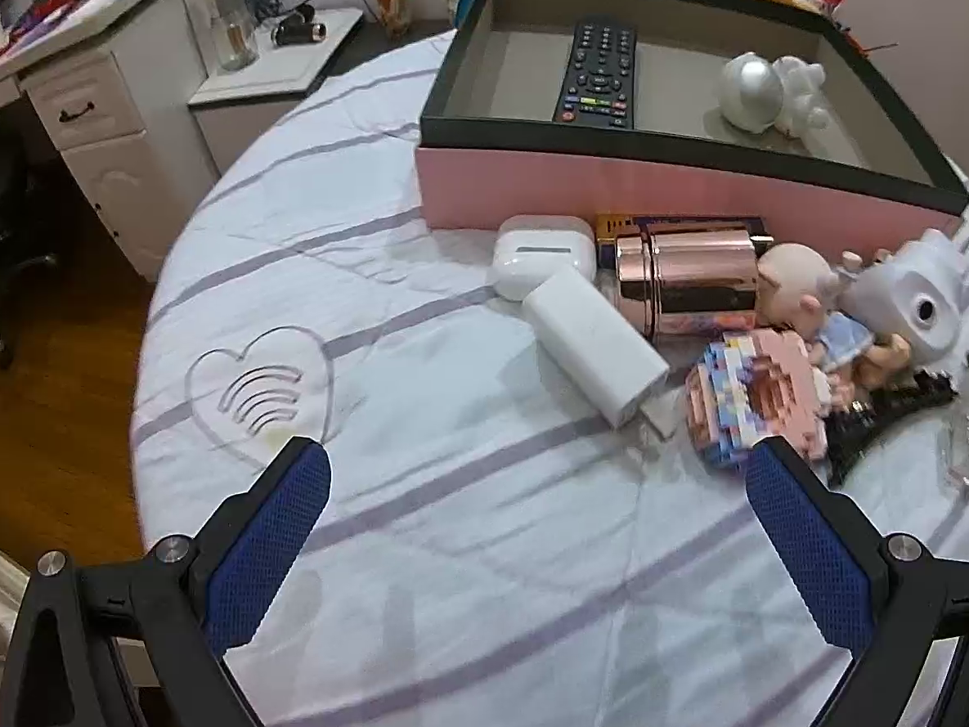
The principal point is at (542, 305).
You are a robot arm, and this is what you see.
Input: Give the 3D coordinates of the rose-gold cylinder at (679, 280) relative to the camera origin, in centimeters, with the axis convention x right, y up, z backward.
Output: (5.1, 0.6, -17.1)
Input: Relative to the camera, where is the black remote? Axes are x right, y up, z backward; units are centimeters.
Output: (3.7, 11.6, -27.5)
Input: Locate the white charger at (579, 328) in 3D relative to the camera. Output x, y, z in centimeters, where the axes are x right, y up, z backward.
Output: (1.5, -1.0, -15.9)
